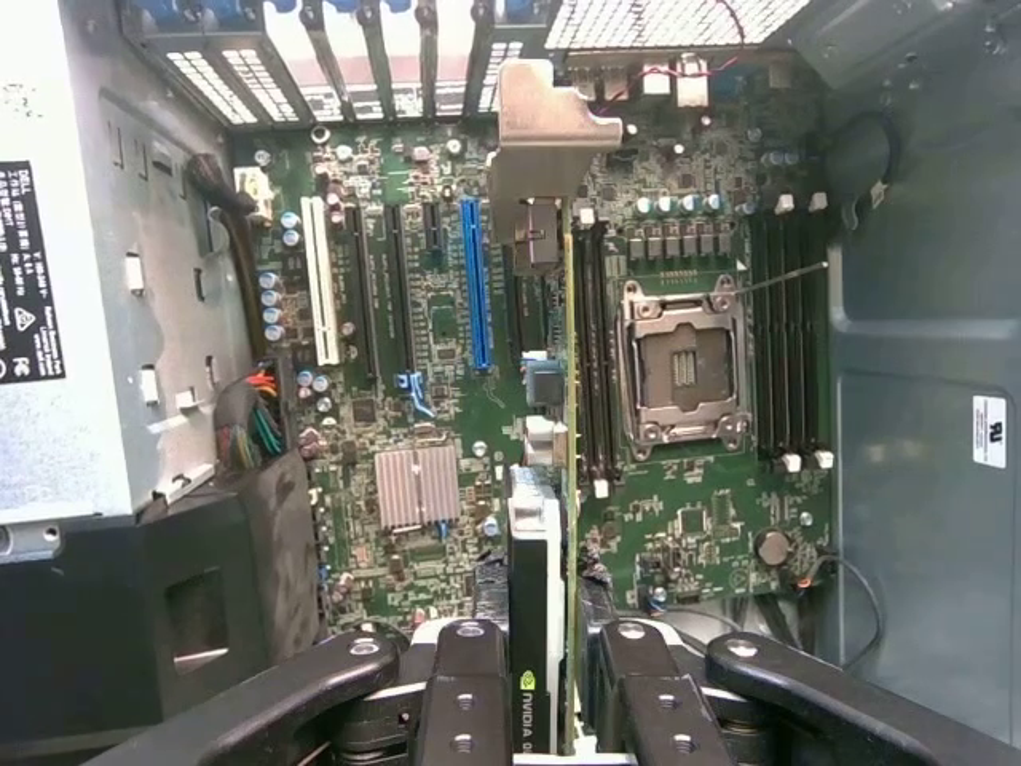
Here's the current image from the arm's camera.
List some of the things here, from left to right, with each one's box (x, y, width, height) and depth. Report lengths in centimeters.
green computer motherboard: [236, 67, 597, 562], 33.8 cm
silver heatsink: [375, 444, 84, 84], 34.6 cm
silver cpu socket: [617, 274, 134, 186], 36.2 cm

